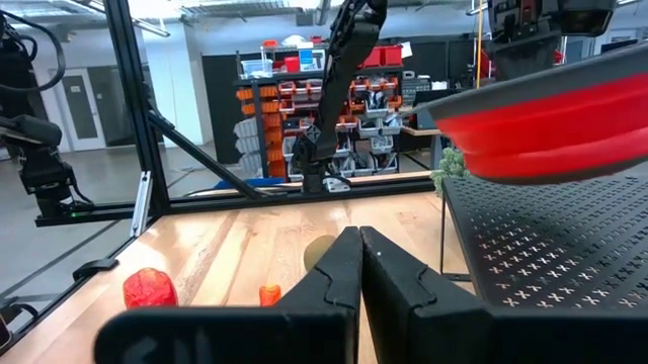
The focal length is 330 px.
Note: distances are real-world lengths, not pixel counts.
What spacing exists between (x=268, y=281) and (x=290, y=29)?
5204 mm

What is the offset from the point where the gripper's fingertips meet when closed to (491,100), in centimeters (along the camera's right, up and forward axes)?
(10.4, 7.9, 12.0)

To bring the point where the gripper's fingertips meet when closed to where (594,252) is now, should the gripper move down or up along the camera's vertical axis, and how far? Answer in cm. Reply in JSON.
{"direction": "down", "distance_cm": 2.6}

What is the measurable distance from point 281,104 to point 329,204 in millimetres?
2099

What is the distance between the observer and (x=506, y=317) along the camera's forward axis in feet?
0.11

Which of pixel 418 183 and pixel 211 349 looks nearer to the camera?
pixel 211 349

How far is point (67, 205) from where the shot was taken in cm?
79.0

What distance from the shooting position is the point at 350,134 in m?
2.67

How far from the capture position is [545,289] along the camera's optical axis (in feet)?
0.62

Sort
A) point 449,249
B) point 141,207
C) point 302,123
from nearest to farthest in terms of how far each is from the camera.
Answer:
point 449,249 → point 141,207 → point 302,123

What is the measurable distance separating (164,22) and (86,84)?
1.45 m

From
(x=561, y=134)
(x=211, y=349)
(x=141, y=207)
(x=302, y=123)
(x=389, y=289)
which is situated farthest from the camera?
(x=302, y=123)

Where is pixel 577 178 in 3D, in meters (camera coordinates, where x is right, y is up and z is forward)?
(0.176, 0.006, 0.229)

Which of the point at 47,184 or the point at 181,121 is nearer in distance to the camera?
the point at 47,184

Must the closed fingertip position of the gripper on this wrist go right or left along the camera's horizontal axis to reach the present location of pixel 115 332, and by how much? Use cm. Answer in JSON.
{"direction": "left", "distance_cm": 3.3}

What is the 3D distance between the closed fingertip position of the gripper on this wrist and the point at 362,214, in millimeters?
588

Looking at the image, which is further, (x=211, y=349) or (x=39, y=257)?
(x=39, y=257)

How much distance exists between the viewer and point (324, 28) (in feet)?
16.37

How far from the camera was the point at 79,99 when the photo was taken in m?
4.73

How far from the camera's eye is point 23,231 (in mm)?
3472

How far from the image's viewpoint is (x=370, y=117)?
2.58 metres

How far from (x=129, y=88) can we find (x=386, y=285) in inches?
31.25

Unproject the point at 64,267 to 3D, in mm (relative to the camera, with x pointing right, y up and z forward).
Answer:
(-2140, -656, 2648)

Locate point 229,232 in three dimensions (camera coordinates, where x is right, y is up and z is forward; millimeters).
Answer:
(-198, -92, 665)

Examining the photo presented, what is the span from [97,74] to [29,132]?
505.6cm

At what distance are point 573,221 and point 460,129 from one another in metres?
0.12

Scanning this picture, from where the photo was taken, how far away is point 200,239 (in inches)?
25.30
